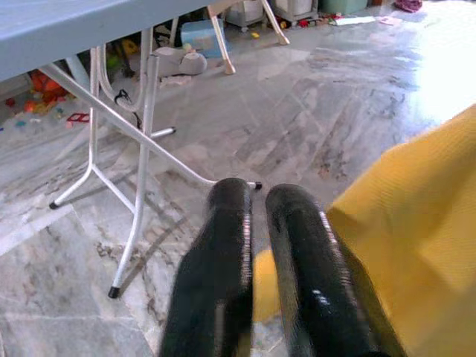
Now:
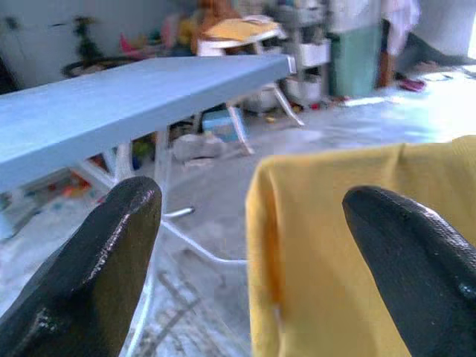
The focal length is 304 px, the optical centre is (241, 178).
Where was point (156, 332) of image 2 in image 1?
[145, 248]
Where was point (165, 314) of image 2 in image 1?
[152, 232]
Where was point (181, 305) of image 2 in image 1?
[167, 224]
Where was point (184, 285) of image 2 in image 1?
[170, 205]
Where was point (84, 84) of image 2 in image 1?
out of view
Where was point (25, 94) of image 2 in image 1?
out of view
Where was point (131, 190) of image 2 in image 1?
on the gripper
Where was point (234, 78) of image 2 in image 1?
out of view
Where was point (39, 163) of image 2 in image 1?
[7, 58]
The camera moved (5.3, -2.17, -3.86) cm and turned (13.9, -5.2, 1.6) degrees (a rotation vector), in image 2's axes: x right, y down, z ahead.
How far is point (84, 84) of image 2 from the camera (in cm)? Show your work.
In image 1: out of view, so can't triangulate
Depth ≈ 88.1 cm
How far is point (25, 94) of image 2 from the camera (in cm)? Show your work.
In image 1: out of view, so can't triangulate
Depth ≈ 89.5 cm
